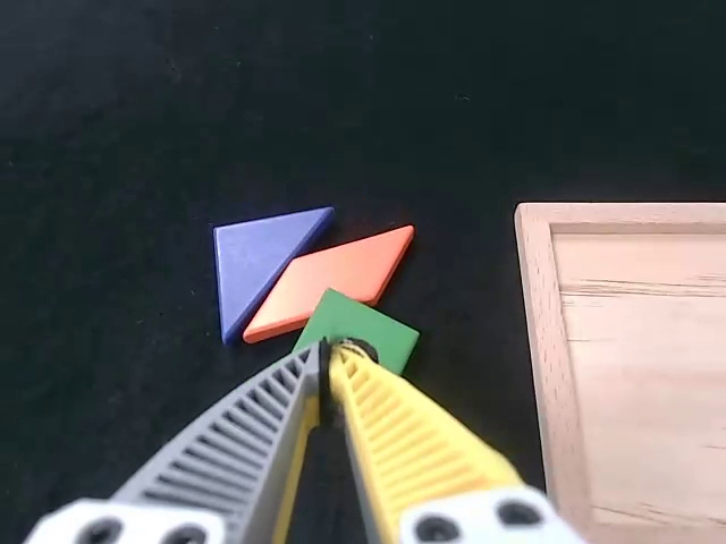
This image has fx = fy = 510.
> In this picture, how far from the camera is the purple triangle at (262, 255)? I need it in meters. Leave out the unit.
0.188
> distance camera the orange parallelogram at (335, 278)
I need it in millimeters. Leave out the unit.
184
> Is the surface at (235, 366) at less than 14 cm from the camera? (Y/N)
N
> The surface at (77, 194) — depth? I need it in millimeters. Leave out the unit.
214
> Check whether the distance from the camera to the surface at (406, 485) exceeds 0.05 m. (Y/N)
Y
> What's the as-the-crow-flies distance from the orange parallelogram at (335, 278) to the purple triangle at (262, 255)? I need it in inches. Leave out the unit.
1.1
